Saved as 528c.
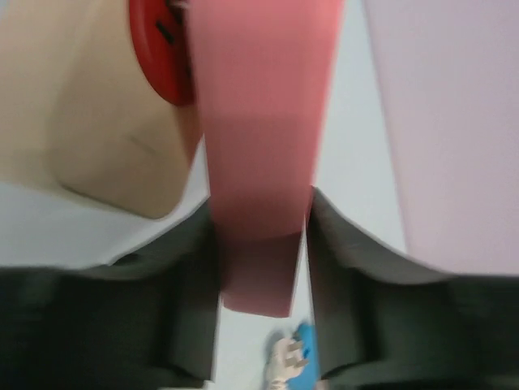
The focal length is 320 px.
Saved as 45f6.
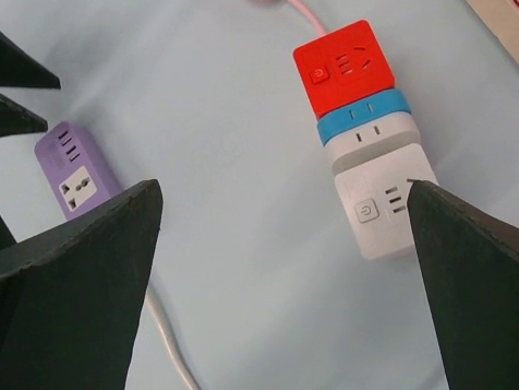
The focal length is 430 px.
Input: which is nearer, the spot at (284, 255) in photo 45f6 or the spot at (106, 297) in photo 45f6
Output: the spot at (106, 297) in photo 45f6
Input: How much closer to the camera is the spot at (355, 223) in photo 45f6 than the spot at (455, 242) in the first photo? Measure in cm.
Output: 30.3 centimeters
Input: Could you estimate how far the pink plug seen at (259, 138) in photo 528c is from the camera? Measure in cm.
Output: 8.1 centimeters
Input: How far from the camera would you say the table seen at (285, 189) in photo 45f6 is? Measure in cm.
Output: 39.1 centimeters
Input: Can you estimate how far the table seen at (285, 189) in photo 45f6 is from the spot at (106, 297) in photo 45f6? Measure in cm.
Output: 29.1 centimeters
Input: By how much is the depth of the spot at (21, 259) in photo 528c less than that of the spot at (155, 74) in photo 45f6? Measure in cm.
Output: 33.0 centimeters
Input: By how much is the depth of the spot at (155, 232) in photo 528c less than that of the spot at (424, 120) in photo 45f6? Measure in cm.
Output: 14.8 centimeters
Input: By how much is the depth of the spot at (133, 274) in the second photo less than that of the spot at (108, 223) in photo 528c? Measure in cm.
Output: 7.1 centimeters
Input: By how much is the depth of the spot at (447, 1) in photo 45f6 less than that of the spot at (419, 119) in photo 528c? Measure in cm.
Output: 11.4 centimeters
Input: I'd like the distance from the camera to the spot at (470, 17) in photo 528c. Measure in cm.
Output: 41.6 centimeters
